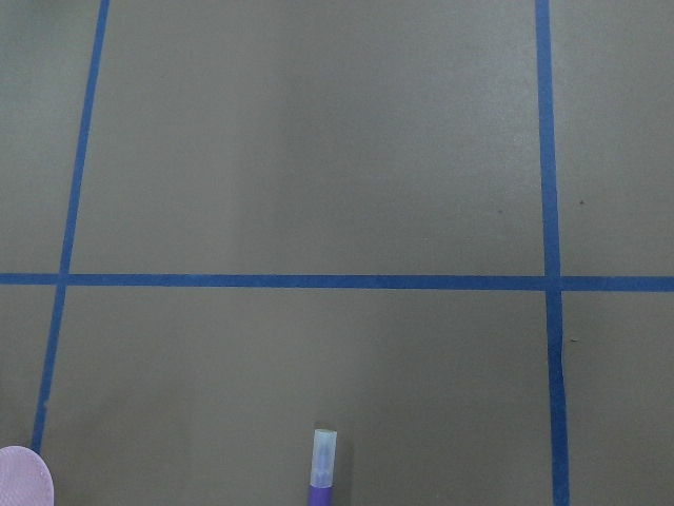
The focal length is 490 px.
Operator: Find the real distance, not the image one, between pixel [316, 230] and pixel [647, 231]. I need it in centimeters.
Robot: My estimate is 23.1 cm.
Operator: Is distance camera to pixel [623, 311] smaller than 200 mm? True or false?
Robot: false
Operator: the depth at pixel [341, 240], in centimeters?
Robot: 37.2 cm, roughly.
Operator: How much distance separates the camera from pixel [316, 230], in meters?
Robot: Approximately 0.378 m.
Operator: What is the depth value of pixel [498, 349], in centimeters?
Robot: Roughly 33.2 cm.
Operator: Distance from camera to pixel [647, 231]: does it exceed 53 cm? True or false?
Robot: false
